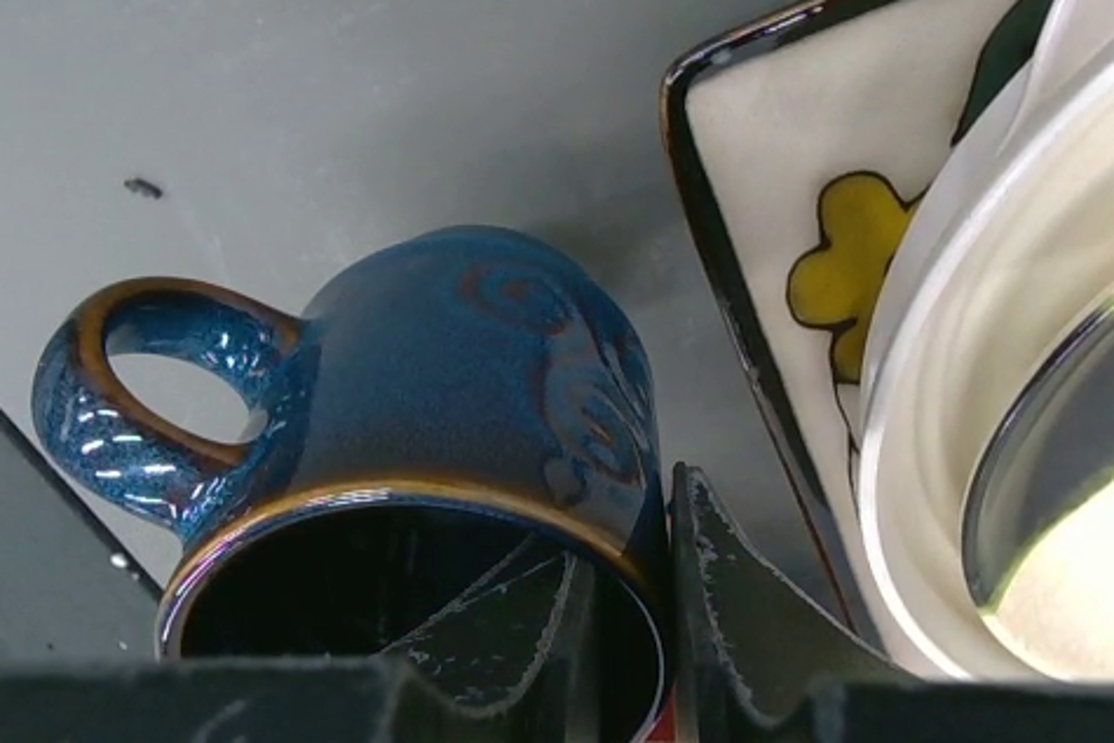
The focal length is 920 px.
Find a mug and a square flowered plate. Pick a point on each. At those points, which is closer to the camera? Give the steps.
Mug: pixel (456, 411), depth ~ 11.1 cm
Square flowered plate: pixel (814, 120), depth ~ 16.9 cm
Depths: 11.1 < 16.9
Answer: mug
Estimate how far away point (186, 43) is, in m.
0.17
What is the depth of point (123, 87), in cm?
17.8
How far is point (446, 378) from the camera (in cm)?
11.5
